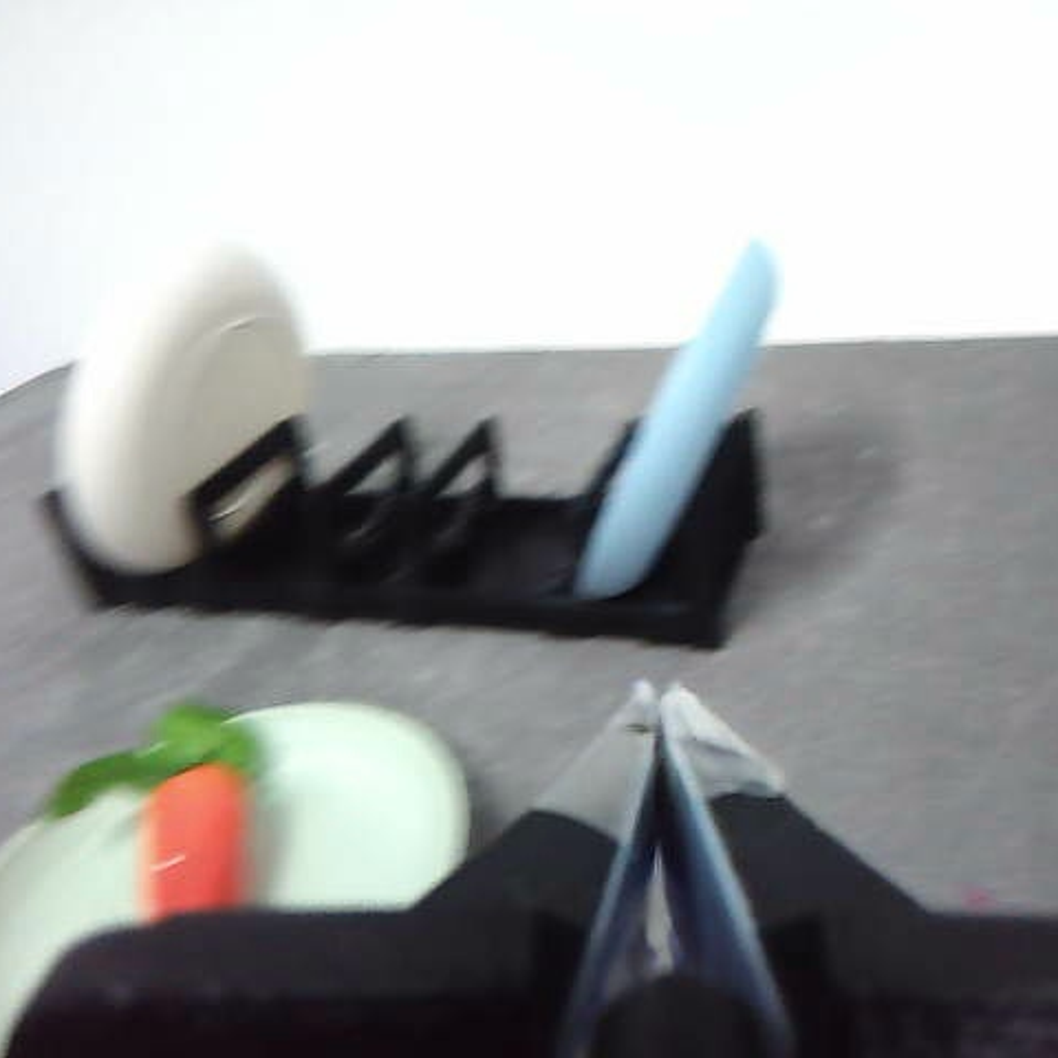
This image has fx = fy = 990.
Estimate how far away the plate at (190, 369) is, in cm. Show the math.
Real size ≈ 17.0 cm
Edge pixels: (77, 528), (270, 276)
Apparent size = √((270 − 77)² + (528 − 276)²) = 317 px
Distance = focal length × real size ÷ apparent size = 990 × 17.0 ÷ 317 = 53.1 cm
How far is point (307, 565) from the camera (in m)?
0.574
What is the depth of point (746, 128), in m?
0.740
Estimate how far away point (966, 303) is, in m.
0.765
